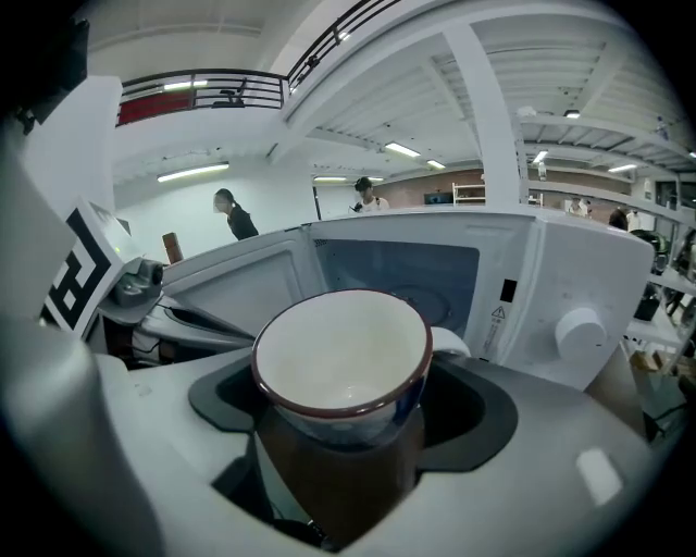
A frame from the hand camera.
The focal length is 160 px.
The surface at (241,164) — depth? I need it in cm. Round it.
255 centimeters.
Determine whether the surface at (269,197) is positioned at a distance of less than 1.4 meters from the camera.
No.
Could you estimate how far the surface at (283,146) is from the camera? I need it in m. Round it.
2.30 meters.
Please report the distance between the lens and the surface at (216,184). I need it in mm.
2340 millimeters.
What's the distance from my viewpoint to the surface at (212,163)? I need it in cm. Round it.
183 centimeters.
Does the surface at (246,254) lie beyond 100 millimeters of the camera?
Yes.
